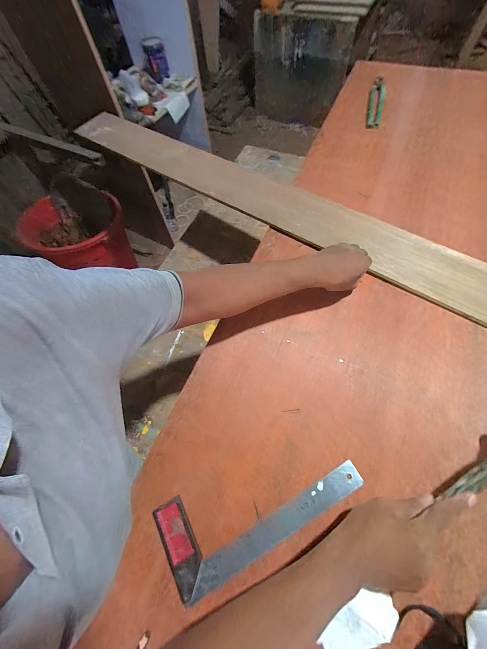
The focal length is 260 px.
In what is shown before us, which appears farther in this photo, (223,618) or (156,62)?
(156,62)

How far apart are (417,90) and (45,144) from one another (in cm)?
181.9

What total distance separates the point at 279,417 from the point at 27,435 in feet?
1.13

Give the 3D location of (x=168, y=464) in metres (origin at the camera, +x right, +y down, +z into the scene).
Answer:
(-0.127, 0.237, 0.433)

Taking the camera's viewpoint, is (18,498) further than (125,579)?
No

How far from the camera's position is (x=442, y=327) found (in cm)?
48.9

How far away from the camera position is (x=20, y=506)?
191mm

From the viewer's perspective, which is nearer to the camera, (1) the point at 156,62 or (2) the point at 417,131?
(2) the point at 417,131

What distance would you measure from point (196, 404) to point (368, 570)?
1.045ft

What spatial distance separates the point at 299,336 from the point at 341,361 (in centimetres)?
9.0

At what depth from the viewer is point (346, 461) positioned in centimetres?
40.5

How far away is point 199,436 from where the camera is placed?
44.4 centimetres

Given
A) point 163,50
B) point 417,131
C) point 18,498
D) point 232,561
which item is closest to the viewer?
point 18,498

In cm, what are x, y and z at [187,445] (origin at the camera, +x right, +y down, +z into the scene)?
(-9.6, 20.8, 44.1)

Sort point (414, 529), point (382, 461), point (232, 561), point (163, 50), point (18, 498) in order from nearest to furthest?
point (18, 498) → point (414, 529) → point (232, 561) → point (382, 461) → point (163, 50)

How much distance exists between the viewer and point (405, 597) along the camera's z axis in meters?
0.33

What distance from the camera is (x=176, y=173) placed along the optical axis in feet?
2.52

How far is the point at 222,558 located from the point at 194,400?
8.97 inches

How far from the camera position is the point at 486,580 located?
1.101 ft

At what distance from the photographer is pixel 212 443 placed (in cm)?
43.9

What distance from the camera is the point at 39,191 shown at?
1528mm

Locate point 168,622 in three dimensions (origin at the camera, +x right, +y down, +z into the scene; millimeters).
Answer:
(-102, 407, 348)

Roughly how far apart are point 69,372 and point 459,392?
578mm
